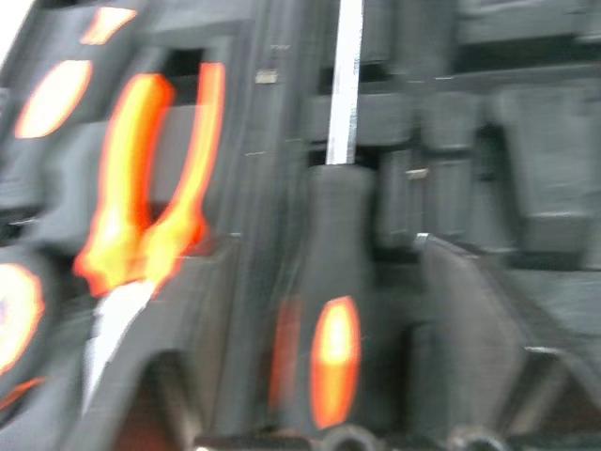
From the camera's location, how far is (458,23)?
5.13 inches

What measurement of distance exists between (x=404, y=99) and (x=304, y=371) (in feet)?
0.308

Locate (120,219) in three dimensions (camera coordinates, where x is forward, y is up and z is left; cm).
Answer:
(13.3, 0.3, 6.4)

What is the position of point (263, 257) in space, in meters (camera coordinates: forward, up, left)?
(0.121, -0.010, 0.012)

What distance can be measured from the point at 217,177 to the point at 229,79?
0.045 metres

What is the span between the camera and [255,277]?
0.118 meters

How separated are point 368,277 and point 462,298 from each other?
0.099ft

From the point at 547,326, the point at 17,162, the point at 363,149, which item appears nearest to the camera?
the point at 547,326

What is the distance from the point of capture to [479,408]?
0.238 feet

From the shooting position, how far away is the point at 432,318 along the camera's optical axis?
0.103 m

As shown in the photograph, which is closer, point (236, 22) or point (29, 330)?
point (29, 330)

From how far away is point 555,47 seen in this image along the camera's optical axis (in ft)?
0.397

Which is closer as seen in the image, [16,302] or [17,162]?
[16,302]

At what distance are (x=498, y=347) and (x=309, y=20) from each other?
0.138 meters

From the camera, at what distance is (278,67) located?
145 millimetres

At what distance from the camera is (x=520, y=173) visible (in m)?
0.105

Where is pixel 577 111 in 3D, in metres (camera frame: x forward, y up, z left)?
(0.107, 0.034, -0.081)

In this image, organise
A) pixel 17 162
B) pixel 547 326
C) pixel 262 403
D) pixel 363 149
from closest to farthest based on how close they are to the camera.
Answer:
pixel 547 326 → pixel 262 403 → pixel 363 149 → pixel 17 162

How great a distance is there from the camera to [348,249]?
11.2 centimetres

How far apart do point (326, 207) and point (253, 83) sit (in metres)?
0.064

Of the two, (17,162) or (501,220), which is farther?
(17,162)

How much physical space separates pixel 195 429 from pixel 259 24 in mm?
152

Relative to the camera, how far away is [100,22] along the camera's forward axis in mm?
181
